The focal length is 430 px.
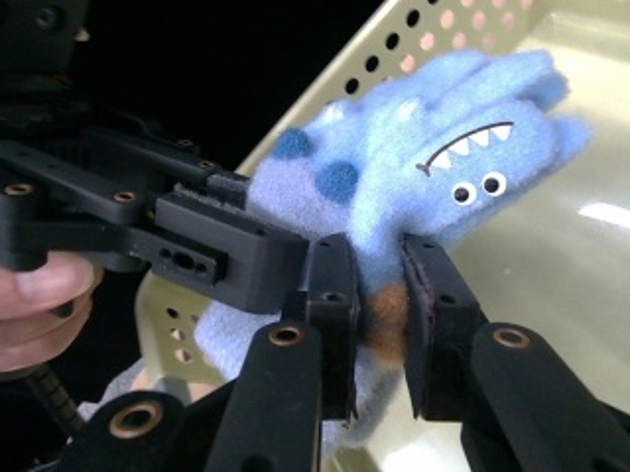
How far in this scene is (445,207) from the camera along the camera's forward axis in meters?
0.09

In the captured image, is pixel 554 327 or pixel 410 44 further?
pixel 410 44

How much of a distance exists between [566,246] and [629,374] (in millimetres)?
58

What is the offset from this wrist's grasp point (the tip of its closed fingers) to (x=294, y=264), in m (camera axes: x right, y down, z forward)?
(-0.018, 0.001, 0.001)

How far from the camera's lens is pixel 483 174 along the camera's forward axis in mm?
91

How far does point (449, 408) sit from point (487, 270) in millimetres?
149

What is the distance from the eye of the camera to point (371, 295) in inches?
3.57

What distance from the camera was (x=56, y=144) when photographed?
14.3 centimetres

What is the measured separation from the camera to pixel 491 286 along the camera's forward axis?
8.00 inches

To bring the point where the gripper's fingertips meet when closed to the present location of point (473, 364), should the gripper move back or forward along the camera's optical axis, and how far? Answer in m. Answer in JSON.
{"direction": "back", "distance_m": 0.051}

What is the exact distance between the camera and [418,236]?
96mm

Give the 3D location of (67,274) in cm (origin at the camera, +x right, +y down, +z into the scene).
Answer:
(-7.1, 1.1, 12.4)

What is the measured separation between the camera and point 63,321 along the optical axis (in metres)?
0.17

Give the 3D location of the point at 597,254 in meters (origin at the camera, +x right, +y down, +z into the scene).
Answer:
(0.122, 0.008, 0.179)

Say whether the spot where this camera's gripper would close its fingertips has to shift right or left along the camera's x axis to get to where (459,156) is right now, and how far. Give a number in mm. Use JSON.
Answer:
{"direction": "right", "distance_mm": 19}

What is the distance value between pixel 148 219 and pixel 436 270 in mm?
77

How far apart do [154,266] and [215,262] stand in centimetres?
2.1

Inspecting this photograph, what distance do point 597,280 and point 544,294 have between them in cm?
2.1

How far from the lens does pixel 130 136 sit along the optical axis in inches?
6.12

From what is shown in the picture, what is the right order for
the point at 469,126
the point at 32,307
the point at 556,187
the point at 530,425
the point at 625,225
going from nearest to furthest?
the point at 530,425
the point at 469,126
the point at 32,307
the point at 625,225
the point at 556,187

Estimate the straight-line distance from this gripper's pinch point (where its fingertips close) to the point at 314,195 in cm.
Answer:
2.7

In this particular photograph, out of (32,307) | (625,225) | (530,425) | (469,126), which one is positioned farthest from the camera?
(625,225)

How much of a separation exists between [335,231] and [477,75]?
0.05 m

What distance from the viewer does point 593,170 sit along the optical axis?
0.640ft

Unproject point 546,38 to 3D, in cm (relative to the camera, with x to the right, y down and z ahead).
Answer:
(13.3, -11.4, 24.0)

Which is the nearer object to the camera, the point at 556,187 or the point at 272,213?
the point at 272,213
